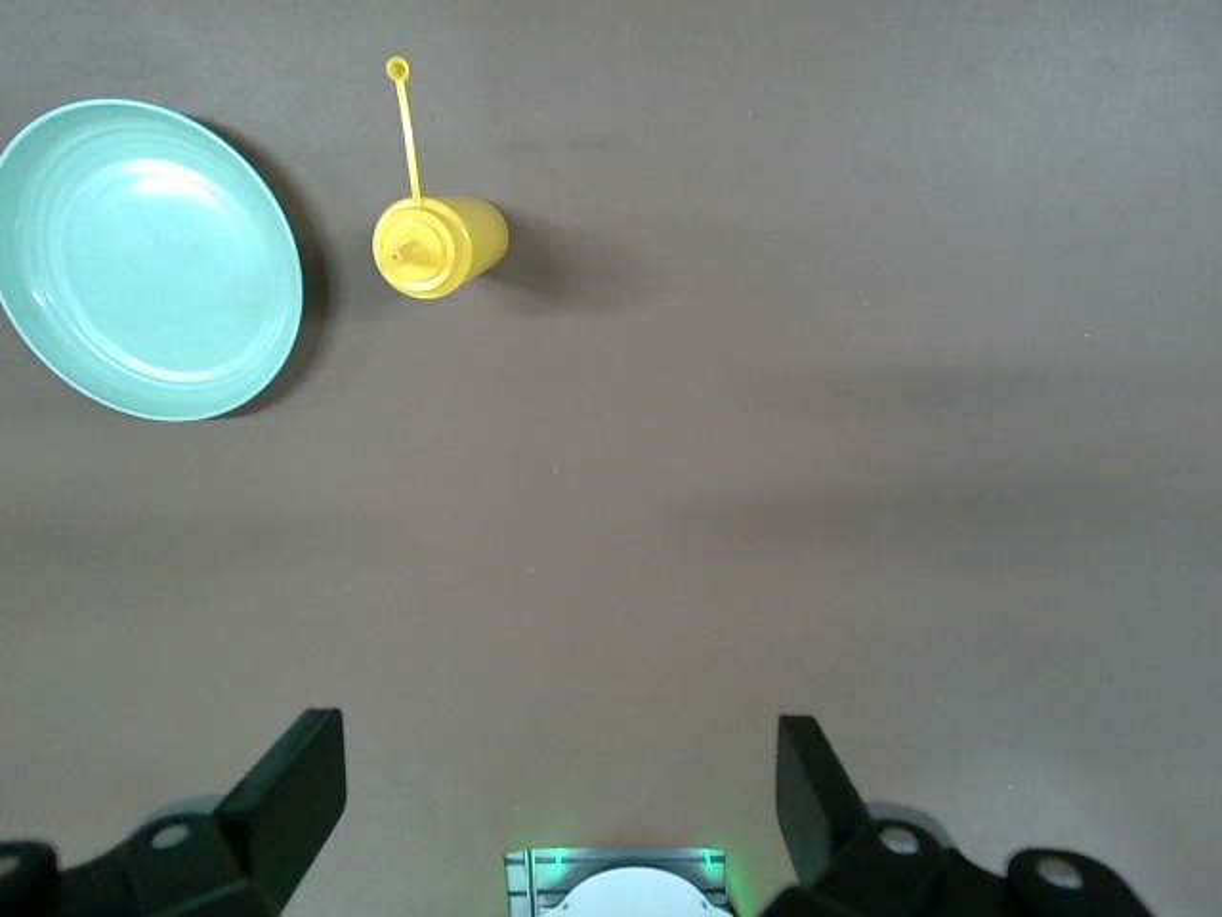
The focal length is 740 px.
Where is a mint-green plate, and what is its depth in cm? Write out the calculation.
Position in the image: (149, 266)
Edges: (151, 106), (151, 417)
Size in the image = 417 - 106 = 311 px
Actual size: about 19.6 cm
Depth = focal length * actual size / size in the image = 740 * 19.6 / 311 = 46.6 cm
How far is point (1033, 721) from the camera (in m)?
0.606
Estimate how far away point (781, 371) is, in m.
0.512
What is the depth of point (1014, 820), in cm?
64.0
